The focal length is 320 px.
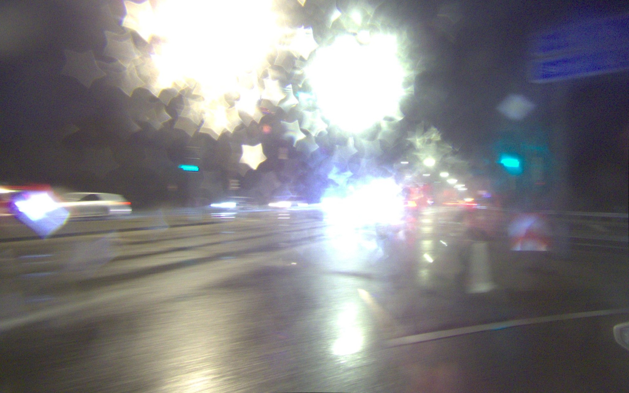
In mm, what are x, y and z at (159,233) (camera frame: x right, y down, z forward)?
(-5098, 1090, 10439)

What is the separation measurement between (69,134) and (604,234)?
46850mm

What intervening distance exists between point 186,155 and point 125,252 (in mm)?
8589

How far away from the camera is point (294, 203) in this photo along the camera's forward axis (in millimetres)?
35638

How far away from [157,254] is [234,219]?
30.9ft

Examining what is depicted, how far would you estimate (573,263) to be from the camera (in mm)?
6984

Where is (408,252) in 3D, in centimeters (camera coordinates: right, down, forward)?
(246, 139, 869)

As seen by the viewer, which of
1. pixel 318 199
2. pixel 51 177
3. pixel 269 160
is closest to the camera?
pixel 51 177

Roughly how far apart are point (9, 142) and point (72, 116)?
26.8 ft

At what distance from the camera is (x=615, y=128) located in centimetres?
774

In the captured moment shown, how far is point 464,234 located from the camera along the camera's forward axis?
1350 cm

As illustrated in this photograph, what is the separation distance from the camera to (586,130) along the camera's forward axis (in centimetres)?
793

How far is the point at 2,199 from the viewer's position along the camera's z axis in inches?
628

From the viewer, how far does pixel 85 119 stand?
115 feet

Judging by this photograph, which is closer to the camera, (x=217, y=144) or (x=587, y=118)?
(x=587, y=118)

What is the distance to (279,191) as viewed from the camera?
56.5 m

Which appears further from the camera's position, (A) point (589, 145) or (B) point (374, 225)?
(B) point (374, 225)

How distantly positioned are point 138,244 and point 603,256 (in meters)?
11.8

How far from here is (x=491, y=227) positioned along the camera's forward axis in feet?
22.7

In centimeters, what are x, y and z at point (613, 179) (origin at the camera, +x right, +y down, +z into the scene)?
(709, -44, 770)

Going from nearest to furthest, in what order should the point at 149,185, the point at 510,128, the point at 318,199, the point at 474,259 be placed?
the point at 474,259
the point at 510,128
the point at 149,185
the point at 318,199

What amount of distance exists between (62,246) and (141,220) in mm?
5366
